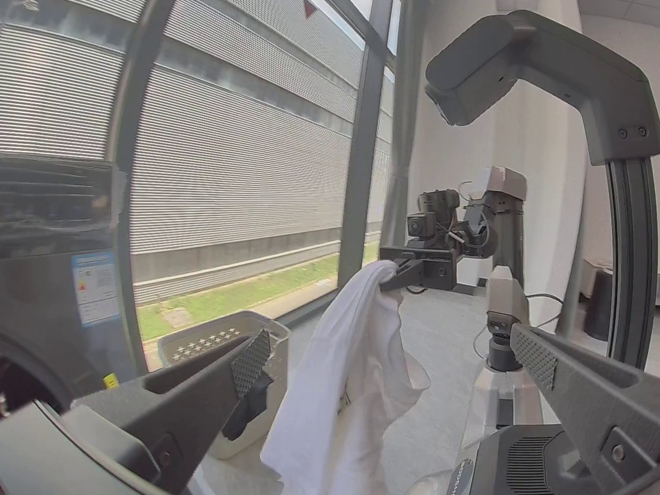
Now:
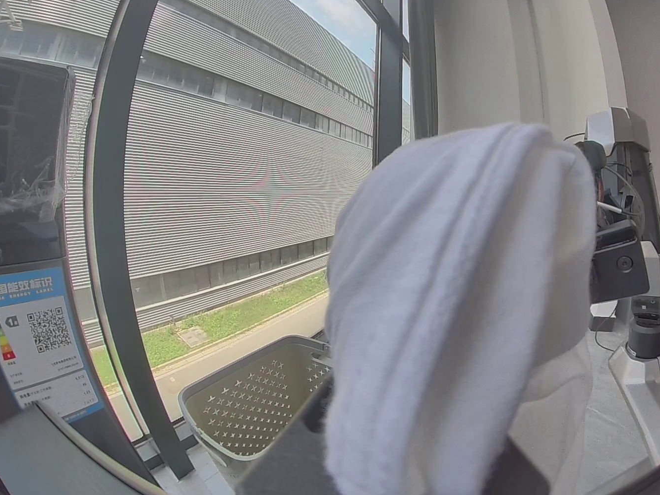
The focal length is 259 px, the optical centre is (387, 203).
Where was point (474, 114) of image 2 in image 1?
[452, 126]
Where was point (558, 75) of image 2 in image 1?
[539, 97]
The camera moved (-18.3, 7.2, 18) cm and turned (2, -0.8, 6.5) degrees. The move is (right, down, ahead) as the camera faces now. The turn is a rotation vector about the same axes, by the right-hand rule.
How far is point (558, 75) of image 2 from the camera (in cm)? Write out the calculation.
In image 1: (539, 97)
Lens distortion: too large to triangulate
Estimated depth ≈ 176.4 cm
